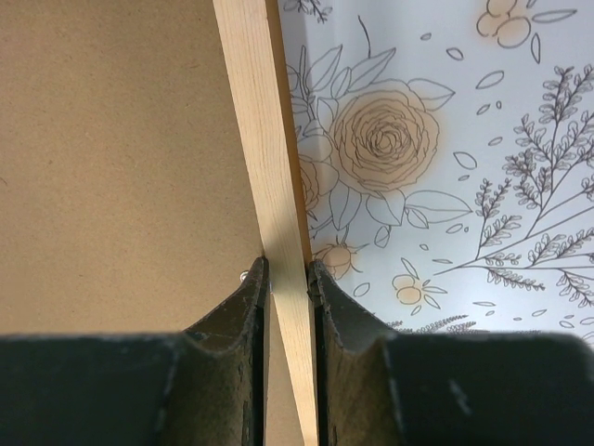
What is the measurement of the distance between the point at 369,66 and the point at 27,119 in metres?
0.136

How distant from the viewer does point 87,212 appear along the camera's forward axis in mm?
163

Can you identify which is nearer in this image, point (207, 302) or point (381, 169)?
point (381, 169)

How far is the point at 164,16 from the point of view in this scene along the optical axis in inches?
4.78

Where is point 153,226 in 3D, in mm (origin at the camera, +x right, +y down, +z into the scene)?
(-63, 1, 162)

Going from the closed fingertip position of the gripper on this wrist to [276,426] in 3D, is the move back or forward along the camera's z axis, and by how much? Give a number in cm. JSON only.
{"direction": "forward", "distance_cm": 6.9}

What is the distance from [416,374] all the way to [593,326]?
0.176 m

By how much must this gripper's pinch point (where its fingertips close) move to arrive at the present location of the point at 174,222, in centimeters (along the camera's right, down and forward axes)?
(-5.1, -1.8, 1.0)

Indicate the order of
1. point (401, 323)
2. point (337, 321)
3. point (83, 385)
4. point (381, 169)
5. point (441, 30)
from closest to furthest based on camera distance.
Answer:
point (83, 385)
point (337, 321)
point (441, 30)
point (381, 169)
point (401, 323)

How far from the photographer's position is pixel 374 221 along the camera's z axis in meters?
0.149

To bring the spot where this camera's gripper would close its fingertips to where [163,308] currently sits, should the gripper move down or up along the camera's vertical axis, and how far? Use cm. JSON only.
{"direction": "down", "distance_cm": 2.5}

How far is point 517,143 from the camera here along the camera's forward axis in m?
0.128

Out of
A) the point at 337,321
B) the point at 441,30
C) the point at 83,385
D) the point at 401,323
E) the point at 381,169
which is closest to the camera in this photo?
the point at 83,385

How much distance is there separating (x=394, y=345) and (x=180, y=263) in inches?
5.80

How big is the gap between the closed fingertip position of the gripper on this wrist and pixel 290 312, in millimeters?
22

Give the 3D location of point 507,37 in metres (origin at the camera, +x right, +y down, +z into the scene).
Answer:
(0.067, -0.059, 0.113)

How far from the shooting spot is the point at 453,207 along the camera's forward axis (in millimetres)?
142

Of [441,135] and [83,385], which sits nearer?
[83,385]

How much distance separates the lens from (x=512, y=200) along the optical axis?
0.452 ft

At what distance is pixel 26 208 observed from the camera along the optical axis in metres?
0.167

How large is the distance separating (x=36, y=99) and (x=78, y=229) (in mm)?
58

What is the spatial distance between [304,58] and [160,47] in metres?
0.051

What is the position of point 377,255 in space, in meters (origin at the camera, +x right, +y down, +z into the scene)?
(0.035, 0.013, 0.157)

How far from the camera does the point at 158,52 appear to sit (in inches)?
5.01

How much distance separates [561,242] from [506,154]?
0.150ft

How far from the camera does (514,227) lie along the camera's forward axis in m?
0.143

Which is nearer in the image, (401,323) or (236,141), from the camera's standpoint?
(236,141)
